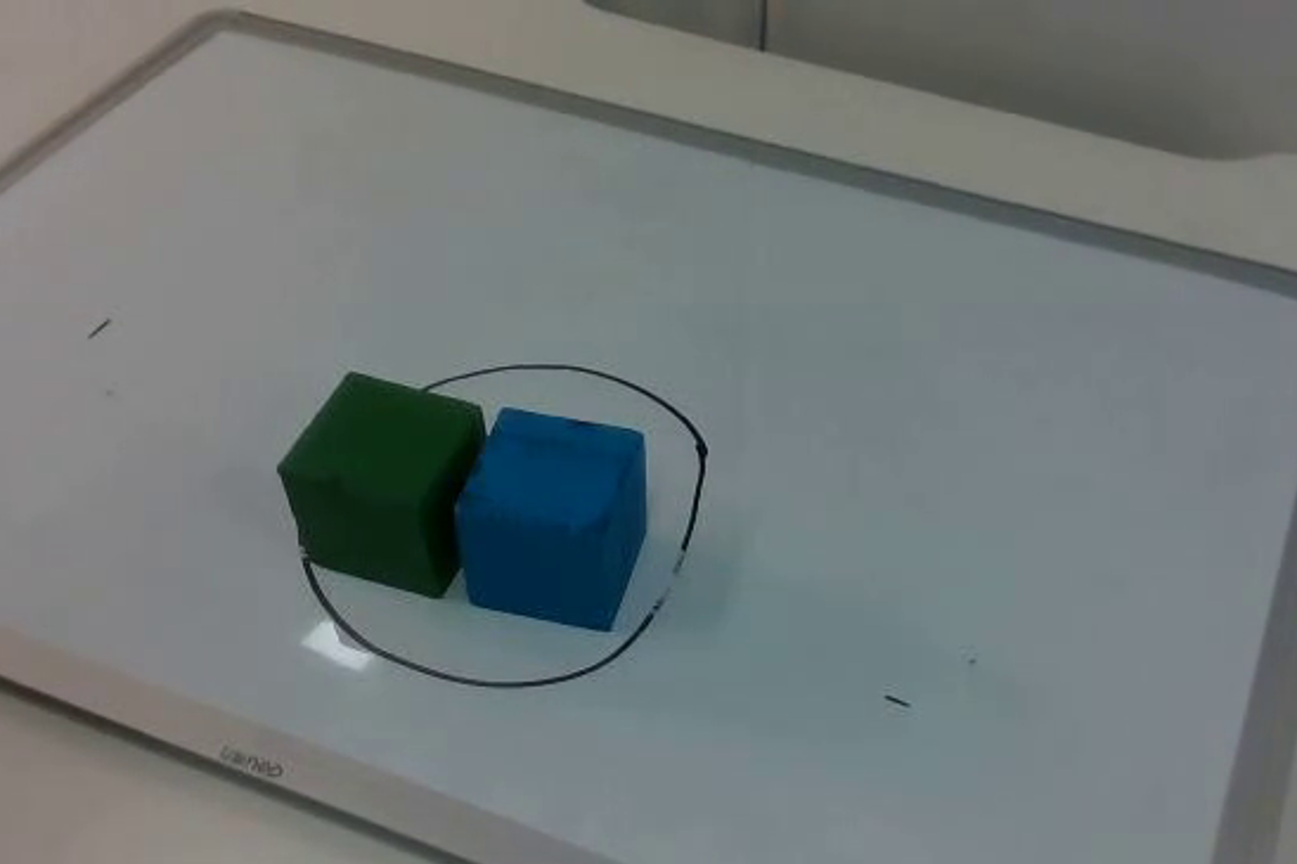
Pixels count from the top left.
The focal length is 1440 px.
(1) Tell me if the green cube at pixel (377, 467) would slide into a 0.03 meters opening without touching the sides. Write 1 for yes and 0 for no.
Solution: 0
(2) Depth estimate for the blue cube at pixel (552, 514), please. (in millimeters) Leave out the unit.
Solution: 454
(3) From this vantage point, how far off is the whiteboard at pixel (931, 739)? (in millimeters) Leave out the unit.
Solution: 464
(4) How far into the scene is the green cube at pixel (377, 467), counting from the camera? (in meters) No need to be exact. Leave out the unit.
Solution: 0.47
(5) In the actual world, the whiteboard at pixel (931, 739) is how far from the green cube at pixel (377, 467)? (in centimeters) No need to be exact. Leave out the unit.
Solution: 20
